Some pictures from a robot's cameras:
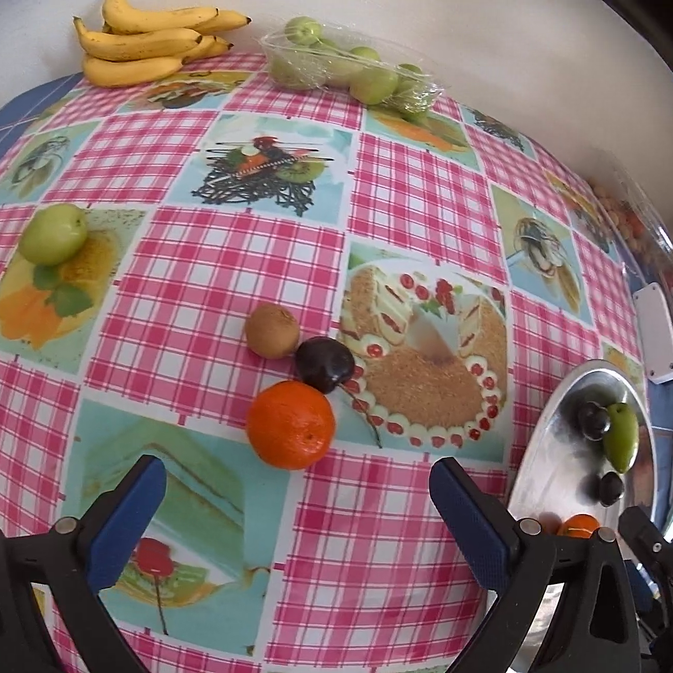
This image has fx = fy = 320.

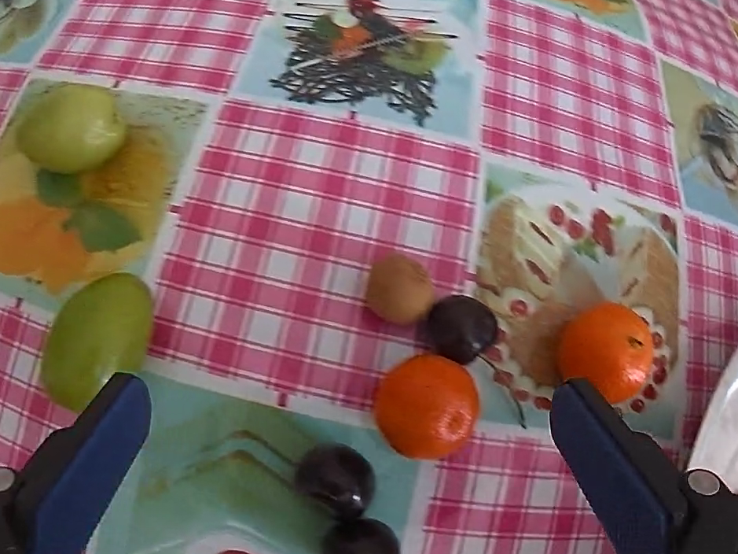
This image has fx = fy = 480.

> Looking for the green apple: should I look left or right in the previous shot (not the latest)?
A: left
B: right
A
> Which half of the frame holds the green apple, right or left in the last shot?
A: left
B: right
A
